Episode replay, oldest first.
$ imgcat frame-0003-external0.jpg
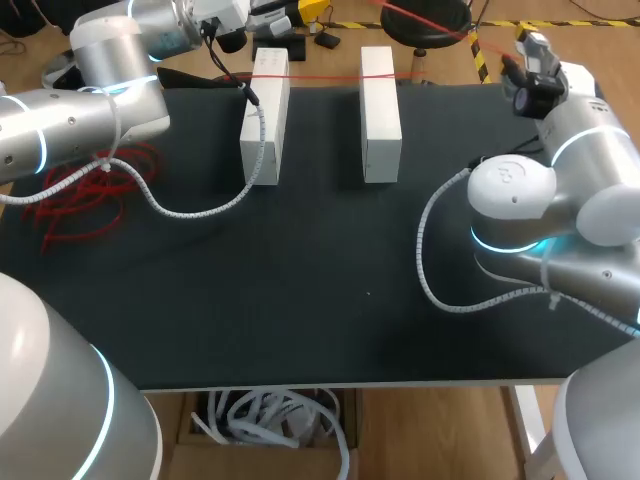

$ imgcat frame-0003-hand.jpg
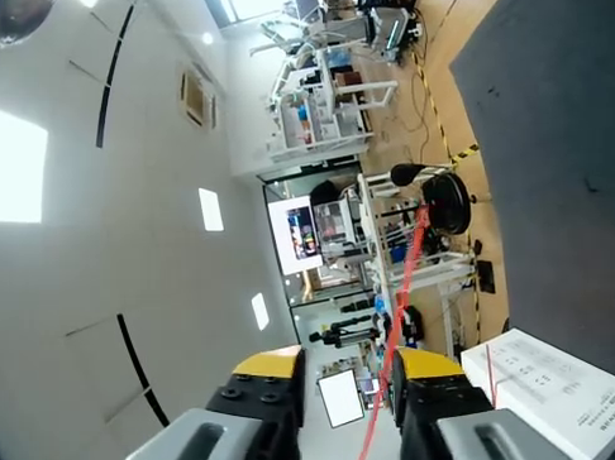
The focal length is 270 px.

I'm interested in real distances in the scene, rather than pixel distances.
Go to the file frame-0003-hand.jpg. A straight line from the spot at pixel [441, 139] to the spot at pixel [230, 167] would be 3.78 m long.
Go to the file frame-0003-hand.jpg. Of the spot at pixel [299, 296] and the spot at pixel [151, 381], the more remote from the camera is the spot at pixel [299, 296].
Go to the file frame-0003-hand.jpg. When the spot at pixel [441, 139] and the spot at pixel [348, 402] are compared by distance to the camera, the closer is the spot at pixel [441, 139].
